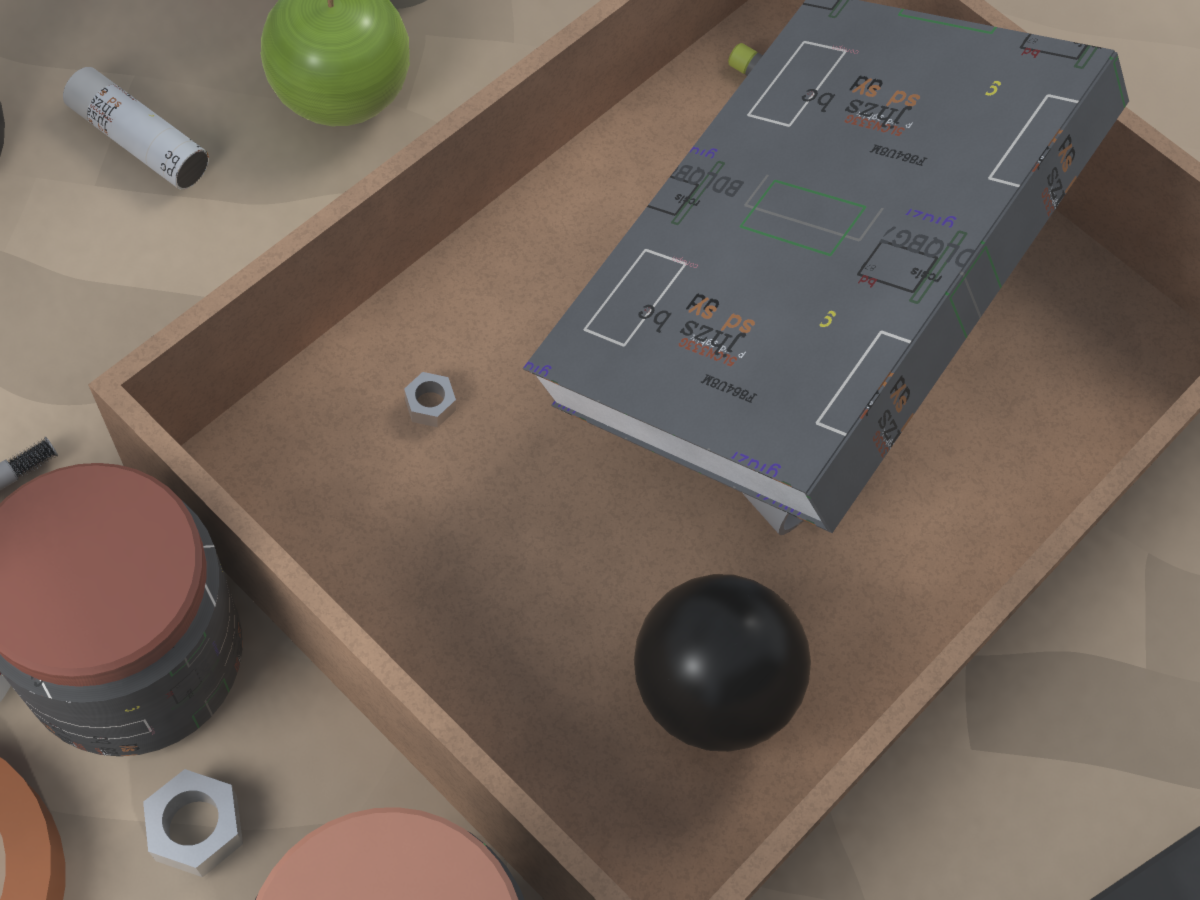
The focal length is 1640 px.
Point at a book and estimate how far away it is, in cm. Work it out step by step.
Location: (829, 247)
Endpoints: (671, 460), (972, 22)
Span in the image = √((972 − 671)² + (460 − 22)²) = 531 px
Physical span ≈ 20.6 cm
Distance = focal length × physical span ÷ span in the image = 1640 × 20.6 ÷ 531 = 63.6 cm
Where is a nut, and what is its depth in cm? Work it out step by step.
Location: (427, 386)
Endpoints: (421, 373), (438, 425)
Span in the image = √((438 − 421)² + (425 − 373)²) = 55 px
Physical span ≈ 2.4 cm
Distance = focal length × physical span ÷ span in the image = 1640 × 2.4 ÷ 55 = 71.6 cm
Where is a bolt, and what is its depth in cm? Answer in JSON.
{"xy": [25, 462], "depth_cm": 66.5}
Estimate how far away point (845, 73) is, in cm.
64.9
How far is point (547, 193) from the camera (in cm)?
75.0
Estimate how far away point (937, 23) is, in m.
0.642
